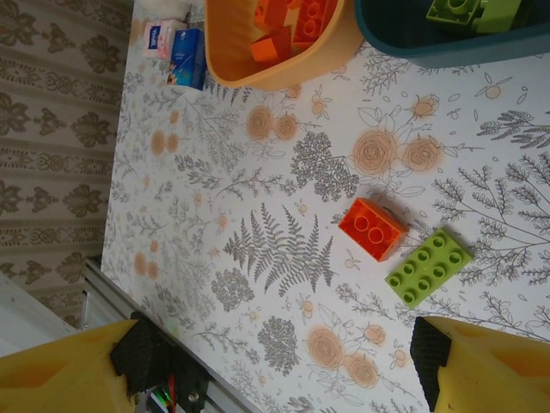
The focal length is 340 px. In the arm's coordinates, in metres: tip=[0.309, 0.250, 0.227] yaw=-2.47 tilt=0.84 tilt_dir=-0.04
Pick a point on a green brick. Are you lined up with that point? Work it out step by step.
Green brick: pixel (440, 257)
Where the gripper would land if it went straight down: (454, 266)
Gap right in the picture ≈ -0.010 m
Gap up in the picture ≈ 0.007 m
Picture right, in the arm's axes = (cos(yaw), sin(yaw)) = (cos(-2.47), sin(-2.47)) = (-0.783, -0.622)
Picture up, in the arm's axes = (-sin(yaw), cos(yaw)) = (0.622, -0.783)
Move = gap right × picture right + gap up × picture up = -0.010 × (-0.783, -0.622) + 0.007 × (0.622, -0.783) = (0.012, 0.001) m
Goal = tip + move = (0.309, 0.250) + (0.012, 0.001) = (0.321, 0.251) m
Length of the move = √(0.012² + 0.001²) = 0.012 m
Lined up (within 0.02 m)? 0.012 < 0.02, so yes
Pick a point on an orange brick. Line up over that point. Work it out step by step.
Orange brick: pixel (270, 13)
Where the gripper would land if it went straight down: (454, 266)
Gap right in the picture ≈ -0.153 m
Gap up in the picture ≈ 0.252 m
Picture right, in the arm's axes = (cos(yaw), sin(yaw)) = (cos(-2.47), sin(-2.47)) = (-0.783, -0.622)
Picture up, in the arm's axes = (-sin(yaw), cos(yaw)) = (0.622, -0.783)
Move = gap right × picture right + gap up × picture up = -0.153 × (-0.783, -0.622) + 0.252 × (0.622, -0.783) = (0.277, -0.102) m
Goal = tip + move = (0.309, 0.250) + (0.277, -0.102) = (0.586, 0.148) m
Length of the move = √(0.277² + (-0.102)²) = 0.295 m
Lined up before moving (within 0.02 m)? 0.295 ≥ 0.02, so no
